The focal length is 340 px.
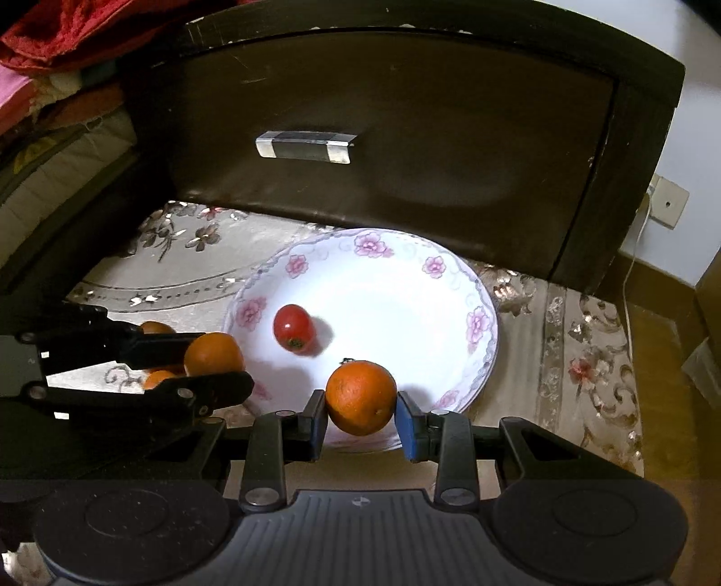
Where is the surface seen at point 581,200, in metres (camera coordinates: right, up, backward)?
(0.159, 0.086, -0.195)

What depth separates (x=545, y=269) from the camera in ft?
0.828

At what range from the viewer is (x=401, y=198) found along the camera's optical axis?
0.867 ft

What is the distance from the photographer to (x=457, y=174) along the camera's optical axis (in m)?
0.228

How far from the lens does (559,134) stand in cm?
17.0

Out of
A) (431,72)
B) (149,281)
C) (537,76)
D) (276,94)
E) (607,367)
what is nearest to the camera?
(537,76)

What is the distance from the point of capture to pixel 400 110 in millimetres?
206

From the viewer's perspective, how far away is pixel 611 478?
5.1 cm

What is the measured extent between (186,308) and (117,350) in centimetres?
14.3

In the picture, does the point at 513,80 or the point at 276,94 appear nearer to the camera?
the point at 513,80

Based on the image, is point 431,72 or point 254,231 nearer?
point 431,72

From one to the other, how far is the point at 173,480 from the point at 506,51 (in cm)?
25.1

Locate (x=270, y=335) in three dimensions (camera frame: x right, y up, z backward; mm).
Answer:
(-66, -12, -230)

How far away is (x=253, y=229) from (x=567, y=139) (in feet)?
0.965

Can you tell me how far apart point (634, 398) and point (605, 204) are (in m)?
0.146

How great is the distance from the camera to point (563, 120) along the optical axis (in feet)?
0.527

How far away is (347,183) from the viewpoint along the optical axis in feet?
0.896

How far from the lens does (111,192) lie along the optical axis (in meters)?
0.321

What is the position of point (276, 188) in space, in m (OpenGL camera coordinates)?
(-0.087, 0.128, -0.306)

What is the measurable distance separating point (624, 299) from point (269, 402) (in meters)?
0.782

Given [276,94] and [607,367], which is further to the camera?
[276,94]

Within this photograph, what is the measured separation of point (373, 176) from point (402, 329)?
0.422 feet

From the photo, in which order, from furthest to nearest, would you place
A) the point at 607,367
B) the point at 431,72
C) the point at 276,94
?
1. the point at 276,94
2. the point at 607,367
3. the point at 431,72
